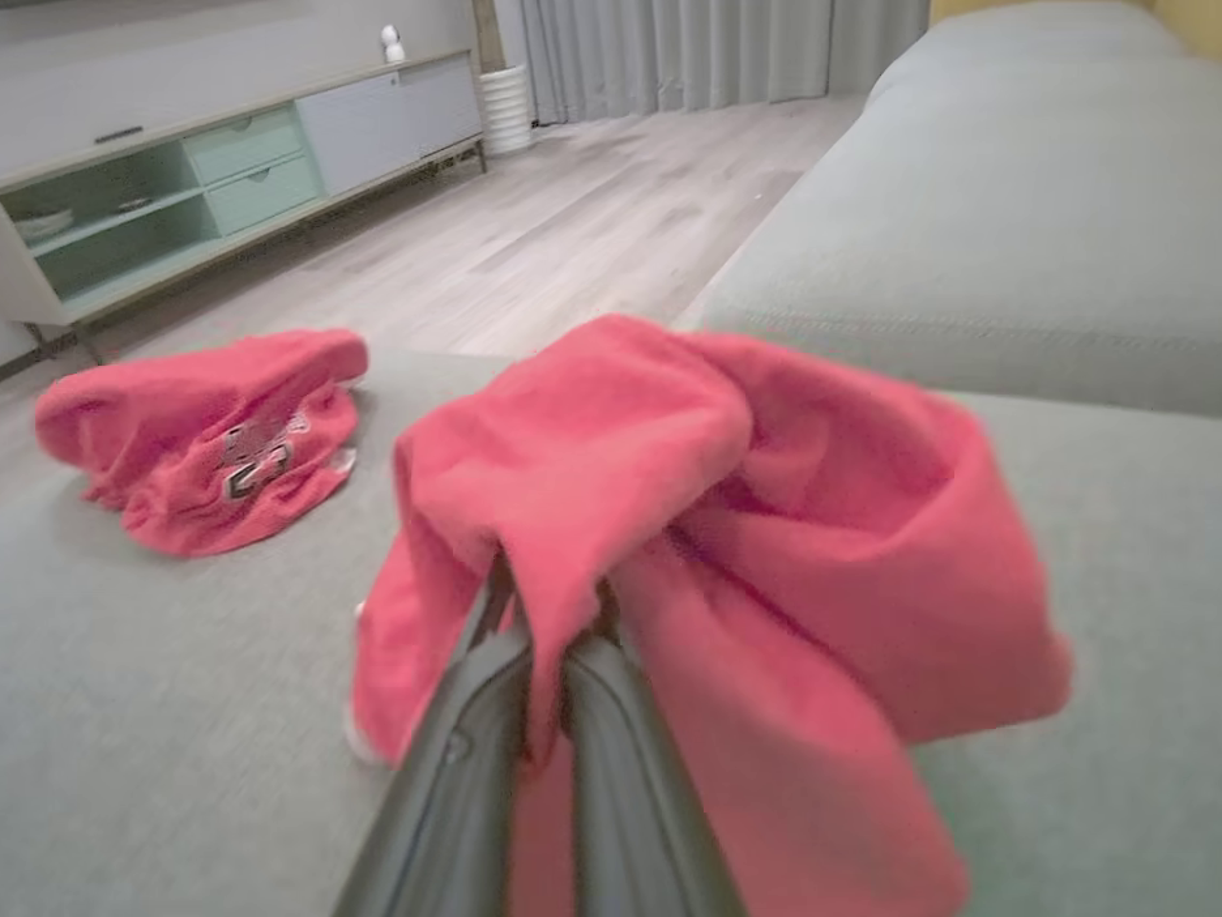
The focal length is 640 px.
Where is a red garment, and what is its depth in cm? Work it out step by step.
Position in the image: (203, 435)
Endpoints: (194, 353), (231, 548)
Size in pixels = sqrt((231 - 194)**2 + (548 - 353)**2) = 198 px
Actual size ~ 10.8 cm
Distance = focal length * actual size / size in pixels = 640 * 10.8 / 198 = 34.9 cm
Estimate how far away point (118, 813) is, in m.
0.23
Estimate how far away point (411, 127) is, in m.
2.56
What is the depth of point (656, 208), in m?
2.02
